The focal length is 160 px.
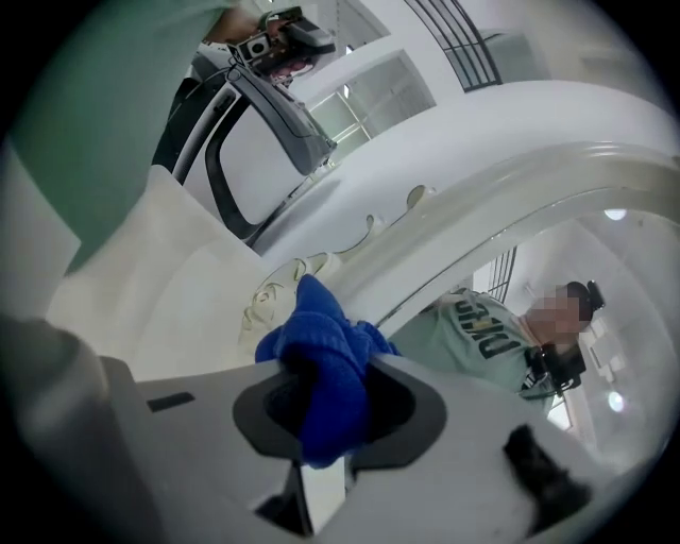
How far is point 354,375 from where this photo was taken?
0.259 ft

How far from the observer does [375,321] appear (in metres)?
0.12

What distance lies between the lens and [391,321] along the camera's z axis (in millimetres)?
123

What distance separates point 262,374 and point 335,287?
3.18 inches

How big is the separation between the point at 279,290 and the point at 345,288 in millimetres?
111

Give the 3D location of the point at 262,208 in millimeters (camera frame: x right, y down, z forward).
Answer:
(-295, -232, 533)

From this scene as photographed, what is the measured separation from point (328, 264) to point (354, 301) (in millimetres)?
70

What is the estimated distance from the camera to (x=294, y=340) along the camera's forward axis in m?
0.08

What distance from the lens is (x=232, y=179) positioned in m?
0.40

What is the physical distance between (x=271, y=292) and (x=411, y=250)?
0.17 metres

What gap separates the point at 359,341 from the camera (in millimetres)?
96

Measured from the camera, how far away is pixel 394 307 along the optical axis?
119mm

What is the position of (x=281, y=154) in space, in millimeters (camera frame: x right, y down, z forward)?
(-182, -343, 391)

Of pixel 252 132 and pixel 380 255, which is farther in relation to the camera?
pixel 252 132

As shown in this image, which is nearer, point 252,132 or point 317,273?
point 317,273

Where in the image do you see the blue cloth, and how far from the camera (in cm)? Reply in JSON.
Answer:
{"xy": [325, 361], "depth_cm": 7.8}

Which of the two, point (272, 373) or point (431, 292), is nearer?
point (272, 373)

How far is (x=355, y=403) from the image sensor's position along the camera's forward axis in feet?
0.24
